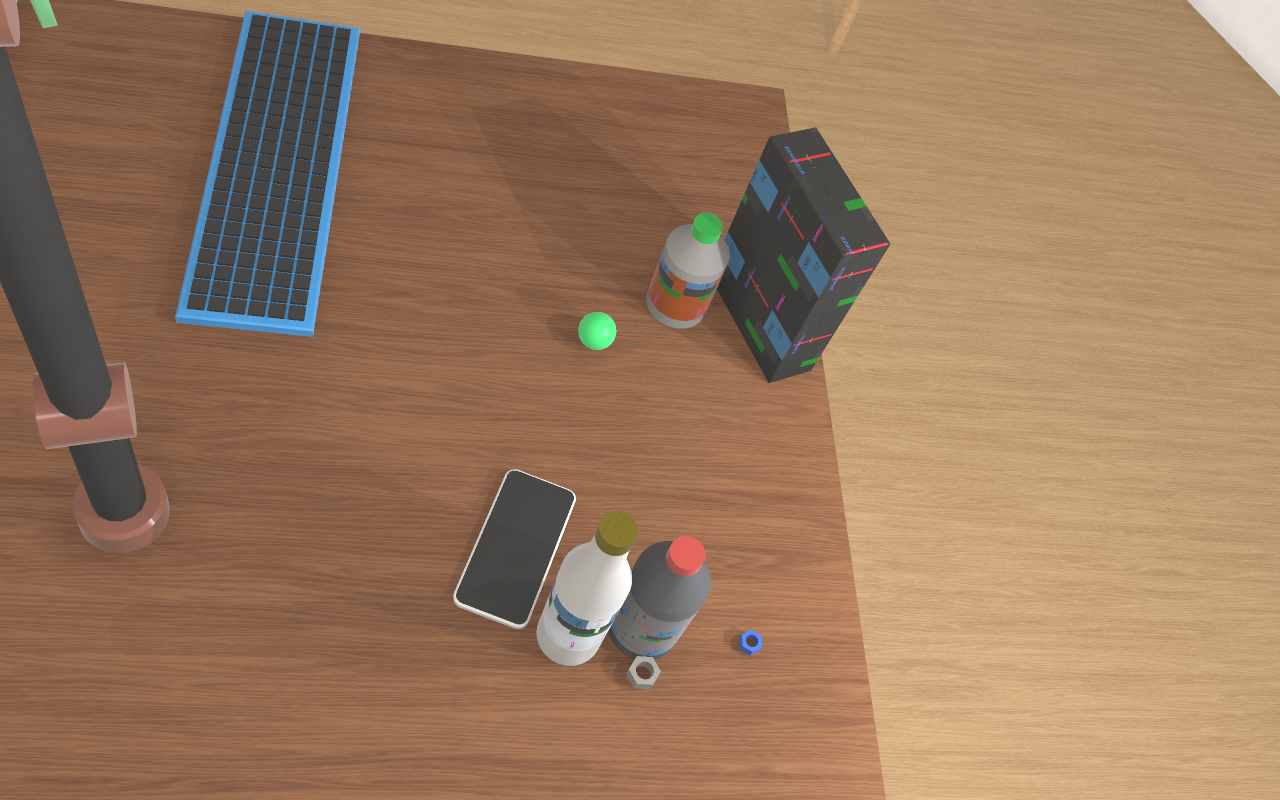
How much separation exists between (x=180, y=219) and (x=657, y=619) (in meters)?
0.66

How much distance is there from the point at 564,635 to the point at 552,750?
10.4 cm

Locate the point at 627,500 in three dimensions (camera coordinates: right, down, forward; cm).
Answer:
(-1.2, 9.9, 117.0)

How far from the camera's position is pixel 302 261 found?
1.21 metres

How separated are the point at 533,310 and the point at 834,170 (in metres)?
0.35

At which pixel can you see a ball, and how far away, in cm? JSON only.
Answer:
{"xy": [597, 330], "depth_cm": 122.2}

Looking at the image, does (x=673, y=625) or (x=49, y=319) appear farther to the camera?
(x=673, y=625)

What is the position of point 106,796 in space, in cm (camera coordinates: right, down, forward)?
(-42.1, 31.3, 93.6)

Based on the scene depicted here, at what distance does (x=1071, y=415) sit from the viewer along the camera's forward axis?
2525 mm

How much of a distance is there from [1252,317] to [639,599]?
2336 millimetres

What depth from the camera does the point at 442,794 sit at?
3.251ft

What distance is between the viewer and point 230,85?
131.3cm

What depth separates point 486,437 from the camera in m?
1.17

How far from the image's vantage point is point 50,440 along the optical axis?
2.850 ft

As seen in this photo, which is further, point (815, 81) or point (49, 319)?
point (815, 81)

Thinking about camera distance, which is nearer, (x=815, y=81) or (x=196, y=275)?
(x=196, y=275)

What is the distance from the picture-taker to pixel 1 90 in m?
0.60

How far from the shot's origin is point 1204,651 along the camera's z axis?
2.29 meters
